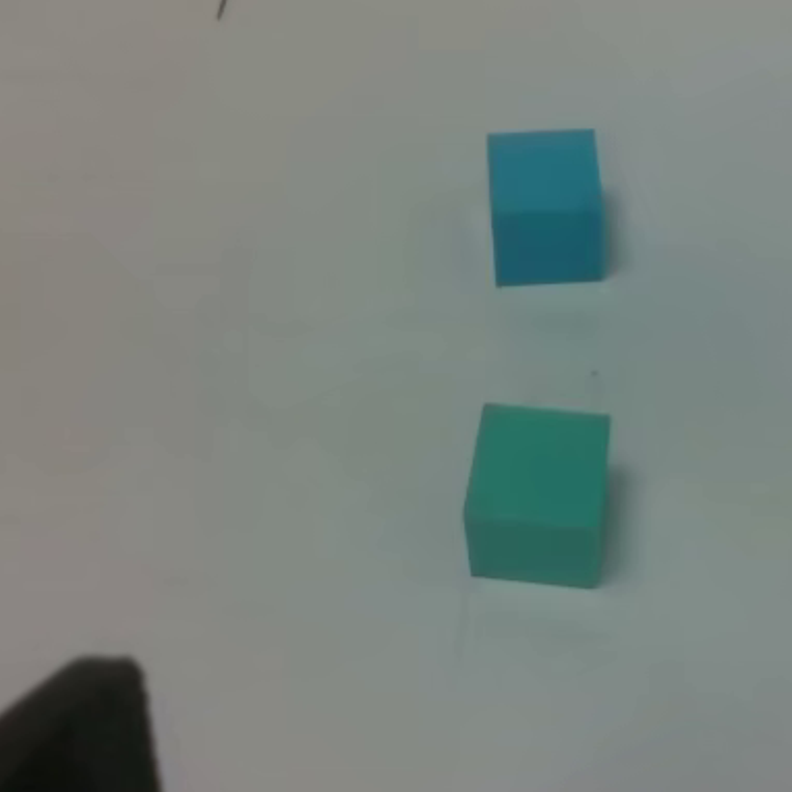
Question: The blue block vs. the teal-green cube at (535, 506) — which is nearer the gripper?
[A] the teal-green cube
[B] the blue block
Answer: [A]

